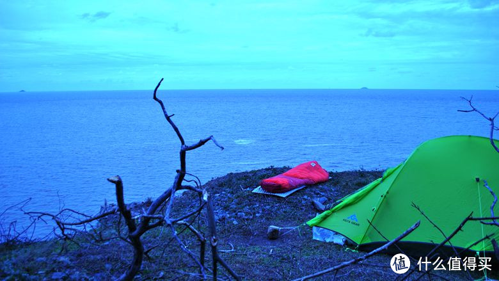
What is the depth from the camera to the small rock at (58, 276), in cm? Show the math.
Edges: (51, 276), (65, 275)
Actual size parallel to the image plane ≈ 19.1 cm
Size in the image = √((65 - 51)² + (276 - 275)²) = 14 px
Focal length ≈ 380 px
Depth = focal length · actual size / size in the image = 380 · 19.1 / 14 = 518.4 cm
